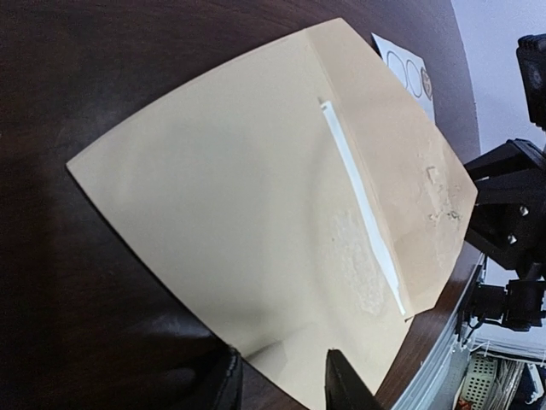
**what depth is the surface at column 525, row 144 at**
5.9 in.

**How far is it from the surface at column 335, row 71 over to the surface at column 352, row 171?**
2.0 in.

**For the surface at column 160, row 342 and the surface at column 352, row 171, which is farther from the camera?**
The surface at column 352, row 171.

